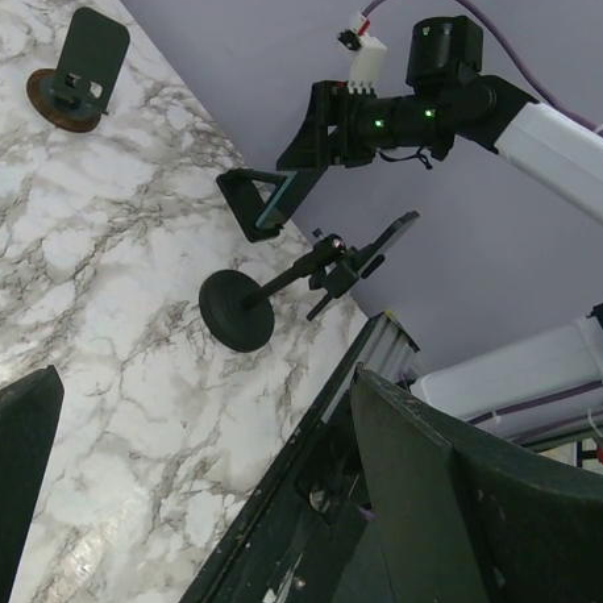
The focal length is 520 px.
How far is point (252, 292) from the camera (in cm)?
65.5
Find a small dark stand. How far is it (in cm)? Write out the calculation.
Location: (71, 94)
Endpoints: (50, 120), (115, 23)
Size in the image = √((115 − 50)² + (120 − 23)²) = 117 px
True size ≈ 13.4 cm
Depth = focal length × true size ÷ size in the image = 520 × 13.4 ÷ 117 = 59.6 cm
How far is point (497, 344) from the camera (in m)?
0.82
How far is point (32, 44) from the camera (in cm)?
65.1
